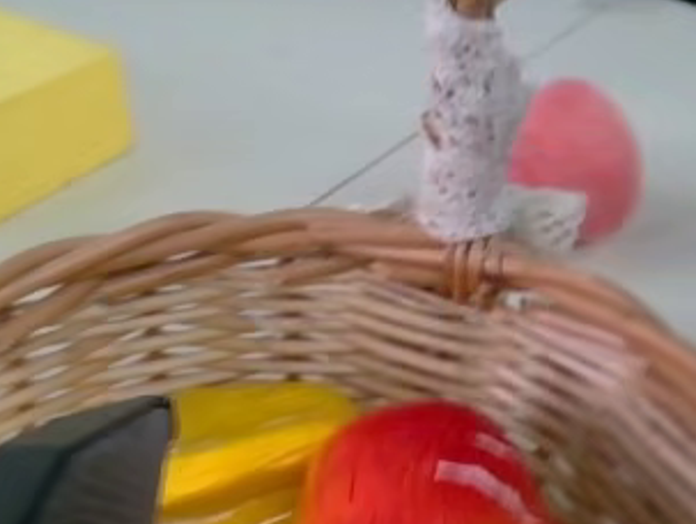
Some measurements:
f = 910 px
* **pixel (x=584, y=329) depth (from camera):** 19.6 centimetres
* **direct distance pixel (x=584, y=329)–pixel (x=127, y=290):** 11.5 centimetres
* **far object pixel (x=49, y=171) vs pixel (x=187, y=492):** pixel (x=49, y=171)
